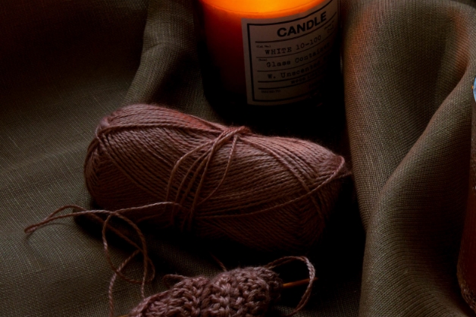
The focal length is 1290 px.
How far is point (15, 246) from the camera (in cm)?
59.3
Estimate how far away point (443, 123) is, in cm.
58.6
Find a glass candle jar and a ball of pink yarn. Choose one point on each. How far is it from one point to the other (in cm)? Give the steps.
Glass candle jar: at (266, 6), depth ≈ 61.1 cm
Ball of pink yarn: at (214, 177), depth ≈ 57.3 cm
Gap in the image plane ≈ 8.2 cm
Depth gap = 61.1 - 57.3 = 3.8 cm
Total distance = sqrt(gap in the image plane^2 + depth gap^2) = sqrt(8.2^2 + 3.8^2) = 9.0 cm
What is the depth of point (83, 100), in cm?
68.1
